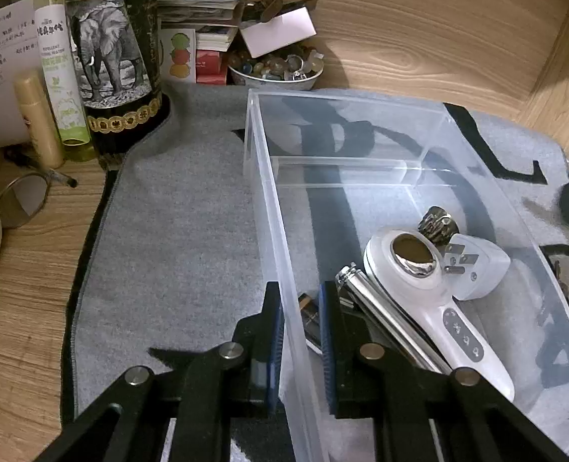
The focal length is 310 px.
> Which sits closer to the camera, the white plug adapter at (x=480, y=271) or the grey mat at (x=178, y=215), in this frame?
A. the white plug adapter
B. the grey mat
A
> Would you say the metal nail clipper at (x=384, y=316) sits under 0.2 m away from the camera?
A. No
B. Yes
B
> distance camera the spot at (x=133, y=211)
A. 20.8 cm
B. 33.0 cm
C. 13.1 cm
A
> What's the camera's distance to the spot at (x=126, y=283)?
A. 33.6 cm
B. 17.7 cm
B
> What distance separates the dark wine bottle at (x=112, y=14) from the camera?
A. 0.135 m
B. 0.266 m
A
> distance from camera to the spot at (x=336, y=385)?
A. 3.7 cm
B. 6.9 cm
B
